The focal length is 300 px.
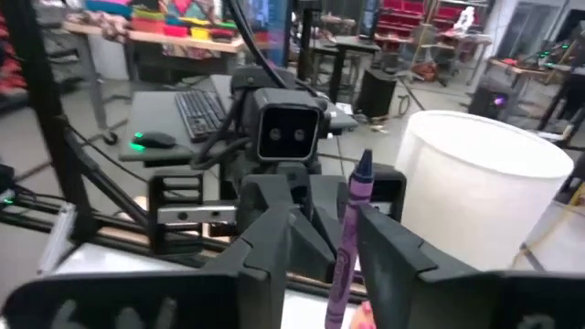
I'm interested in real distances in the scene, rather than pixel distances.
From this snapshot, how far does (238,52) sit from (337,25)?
200.9 centimetres

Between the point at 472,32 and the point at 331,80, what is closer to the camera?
the point at 331,80

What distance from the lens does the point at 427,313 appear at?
2.36 inches

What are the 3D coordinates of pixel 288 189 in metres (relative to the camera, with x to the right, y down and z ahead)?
(-0.005, 0.016, 0.200)

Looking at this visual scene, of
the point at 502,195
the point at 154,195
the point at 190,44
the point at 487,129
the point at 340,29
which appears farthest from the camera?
the point at 340,29

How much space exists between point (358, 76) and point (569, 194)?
101.13 inches

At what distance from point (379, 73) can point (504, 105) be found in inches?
82.25

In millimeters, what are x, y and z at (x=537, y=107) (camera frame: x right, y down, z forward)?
(3402, -813, 4113)

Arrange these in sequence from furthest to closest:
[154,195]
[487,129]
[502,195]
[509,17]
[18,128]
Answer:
[509,17], [18,128], [487,129], [502,195], [154,195]

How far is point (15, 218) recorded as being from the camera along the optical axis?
0.660 meters

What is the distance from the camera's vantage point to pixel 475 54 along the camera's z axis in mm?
5218

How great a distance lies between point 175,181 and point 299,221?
0.093 m

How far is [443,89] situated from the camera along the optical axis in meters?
5.510

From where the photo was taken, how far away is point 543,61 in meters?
3.836

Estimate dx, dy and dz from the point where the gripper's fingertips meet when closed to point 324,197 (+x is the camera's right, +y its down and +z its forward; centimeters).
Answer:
(0.9, 0.4, 9.3)

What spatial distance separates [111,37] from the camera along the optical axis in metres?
2.062

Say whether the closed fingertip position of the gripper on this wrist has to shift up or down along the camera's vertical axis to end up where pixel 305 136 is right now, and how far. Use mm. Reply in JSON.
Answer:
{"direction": "up", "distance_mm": 41}

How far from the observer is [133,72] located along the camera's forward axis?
9.792 feet

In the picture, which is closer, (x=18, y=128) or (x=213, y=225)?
(x=213, y=225)

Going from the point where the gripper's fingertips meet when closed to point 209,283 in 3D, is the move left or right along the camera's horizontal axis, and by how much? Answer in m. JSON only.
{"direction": "left", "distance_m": 0.021}

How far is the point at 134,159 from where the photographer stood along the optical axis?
33.61 inches

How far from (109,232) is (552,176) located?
2.528 feet

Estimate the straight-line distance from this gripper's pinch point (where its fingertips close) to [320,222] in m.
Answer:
0.067

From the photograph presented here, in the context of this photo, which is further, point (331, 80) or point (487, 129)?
point (331, 80)

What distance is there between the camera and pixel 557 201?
111.78 inches

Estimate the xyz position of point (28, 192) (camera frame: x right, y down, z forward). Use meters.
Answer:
(-0.661, 0.067, 0.723)

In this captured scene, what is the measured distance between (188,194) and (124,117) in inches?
126.66
